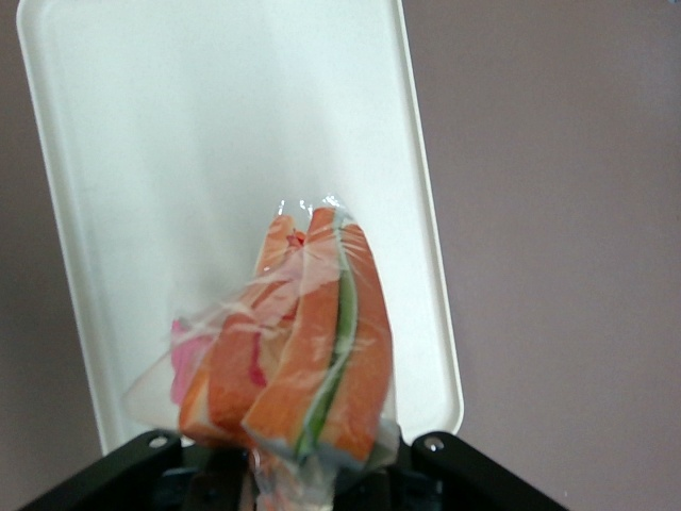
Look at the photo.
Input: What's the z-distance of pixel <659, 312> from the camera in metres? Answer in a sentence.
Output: The depth of pixel <659, 312> is 0.312 meters.
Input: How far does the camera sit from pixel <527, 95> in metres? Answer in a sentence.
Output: The camera's distance to pixel <527, 95> comes out to 0.302 meters.
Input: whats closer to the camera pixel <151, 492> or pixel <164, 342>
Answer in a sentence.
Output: The nearer to the camera, of pixel <151, 492> and pixel <164, 342>, is pixel <151, 492>.
